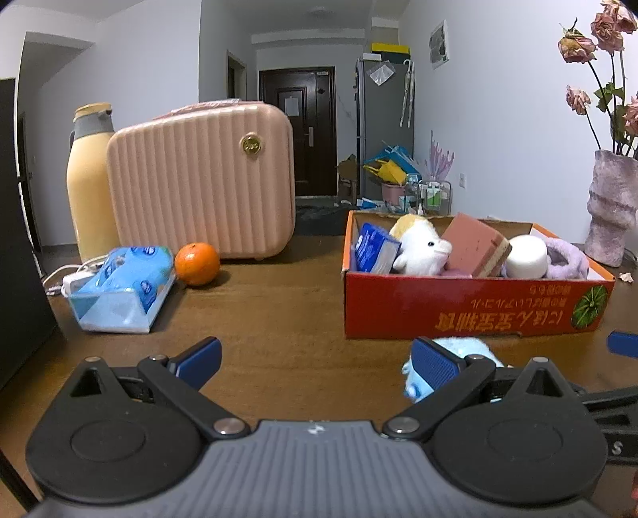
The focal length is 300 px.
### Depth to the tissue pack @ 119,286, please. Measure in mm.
263 mm.

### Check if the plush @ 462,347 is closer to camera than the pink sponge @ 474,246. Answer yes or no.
Yes.

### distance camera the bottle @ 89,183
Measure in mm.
401 mm.

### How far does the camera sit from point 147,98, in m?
2.134 m.

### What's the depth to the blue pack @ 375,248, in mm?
303 mm.

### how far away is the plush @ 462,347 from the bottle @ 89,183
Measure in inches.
23.3 in.

